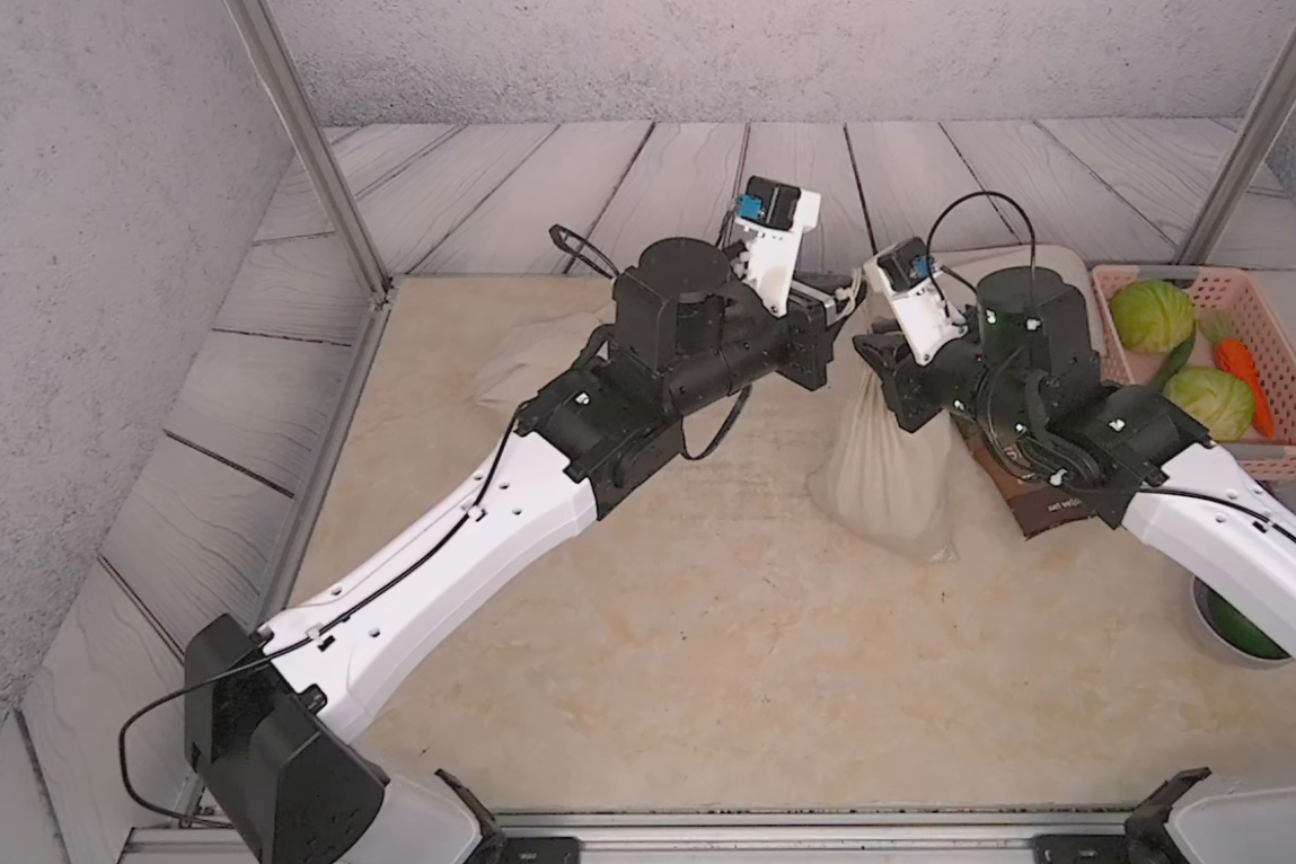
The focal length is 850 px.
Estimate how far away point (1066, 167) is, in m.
1.138
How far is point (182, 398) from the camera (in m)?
0.835
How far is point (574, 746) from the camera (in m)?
0.832
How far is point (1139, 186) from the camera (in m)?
1.166
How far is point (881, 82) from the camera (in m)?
1.038
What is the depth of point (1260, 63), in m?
1.019
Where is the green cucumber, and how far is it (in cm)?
(1177, 358), 111.7 cm
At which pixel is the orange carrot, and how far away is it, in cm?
(1233, 355), 110.4 cm
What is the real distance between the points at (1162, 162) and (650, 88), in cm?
68.1
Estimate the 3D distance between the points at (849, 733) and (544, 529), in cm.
49.6
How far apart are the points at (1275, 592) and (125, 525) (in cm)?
88.5
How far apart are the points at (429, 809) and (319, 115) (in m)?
0.834
